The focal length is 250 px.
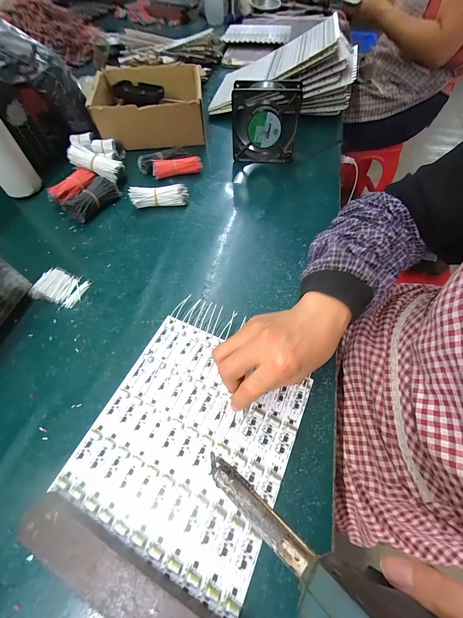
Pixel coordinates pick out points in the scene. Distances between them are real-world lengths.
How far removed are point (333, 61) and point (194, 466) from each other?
28.93 inches

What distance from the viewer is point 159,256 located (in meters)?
0.40

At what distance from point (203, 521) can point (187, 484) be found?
32mm

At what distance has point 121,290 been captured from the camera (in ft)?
1.20

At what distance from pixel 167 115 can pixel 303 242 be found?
39.2cm

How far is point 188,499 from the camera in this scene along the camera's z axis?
23.3 centimetres

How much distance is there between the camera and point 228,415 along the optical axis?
0.27 metres

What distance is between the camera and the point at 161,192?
17.43 inches

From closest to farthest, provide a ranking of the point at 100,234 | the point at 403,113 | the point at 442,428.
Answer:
the point at 442,428 < the point at 100,234 < the point at 403,113

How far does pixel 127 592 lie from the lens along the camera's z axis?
0.19 m

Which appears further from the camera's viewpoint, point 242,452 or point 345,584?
point 242,452

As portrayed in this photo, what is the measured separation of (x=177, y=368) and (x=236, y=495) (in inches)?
5.94

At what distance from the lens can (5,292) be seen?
32.4cm

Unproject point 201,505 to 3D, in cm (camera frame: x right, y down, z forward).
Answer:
(-2.7, 18.0, 23.0)

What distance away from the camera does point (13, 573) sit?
208 millimetres

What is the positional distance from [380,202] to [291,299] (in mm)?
158

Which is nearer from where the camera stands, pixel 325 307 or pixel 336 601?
pixel 336 601

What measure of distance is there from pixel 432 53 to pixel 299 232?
2.810 ft

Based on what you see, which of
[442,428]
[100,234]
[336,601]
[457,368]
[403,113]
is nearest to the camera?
[336,601]

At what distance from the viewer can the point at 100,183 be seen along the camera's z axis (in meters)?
0.46

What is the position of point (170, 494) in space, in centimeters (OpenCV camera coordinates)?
(-5.7, 17.4, 23.5)

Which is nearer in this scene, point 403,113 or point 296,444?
point 296,444

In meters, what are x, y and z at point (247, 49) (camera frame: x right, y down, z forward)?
(0.056, -0.906, 0.875)
